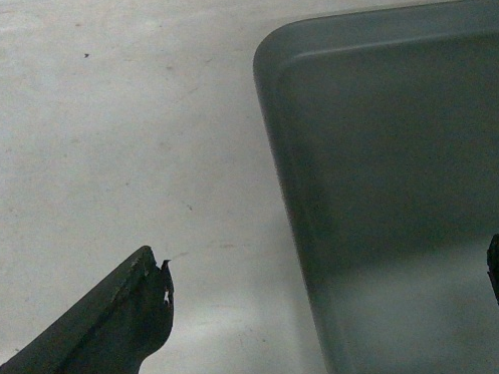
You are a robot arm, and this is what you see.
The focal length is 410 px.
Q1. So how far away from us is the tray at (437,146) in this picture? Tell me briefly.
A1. Roughly 182 millimeters from the viewpoint.

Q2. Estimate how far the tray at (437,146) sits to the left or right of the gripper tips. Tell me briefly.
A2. Should be 62 millimeters to the right.

